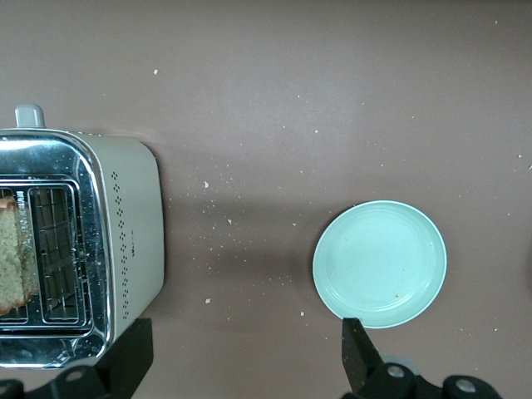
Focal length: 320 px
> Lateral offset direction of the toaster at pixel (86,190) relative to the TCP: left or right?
Left.
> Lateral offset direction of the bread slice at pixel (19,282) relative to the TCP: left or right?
Left.
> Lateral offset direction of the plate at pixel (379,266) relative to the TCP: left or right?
Right.
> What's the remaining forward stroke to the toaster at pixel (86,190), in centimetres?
14.5 cm.
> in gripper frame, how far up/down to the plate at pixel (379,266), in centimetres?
Down by 6.4 cm.
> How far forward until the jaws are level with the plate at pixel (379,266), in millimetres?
327 mm.
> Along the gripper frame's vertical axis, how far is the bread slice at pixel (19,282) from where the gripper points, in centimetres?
Down by 2.8 cm.
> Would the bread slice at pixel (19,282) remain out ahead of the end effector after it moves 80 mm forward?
Yes.
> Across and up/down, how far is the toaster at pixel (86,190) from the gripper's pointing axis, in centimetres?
Left by 16.3 cm and up by 6.2 cm.
